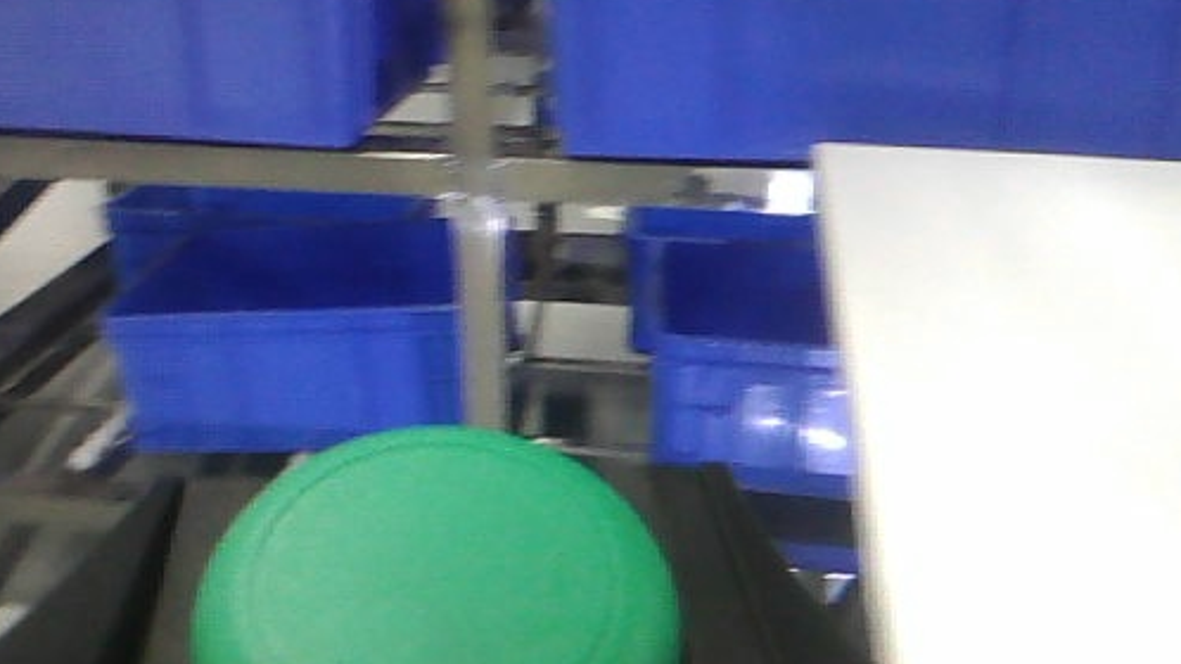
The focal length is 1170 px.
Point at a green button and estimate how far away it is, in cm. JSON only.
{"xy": [437, 615], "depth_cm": 8.6}
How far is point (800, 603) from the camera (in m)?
0.096
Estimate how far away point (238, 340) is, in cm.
121.7
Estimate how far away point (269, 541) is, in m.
0.092
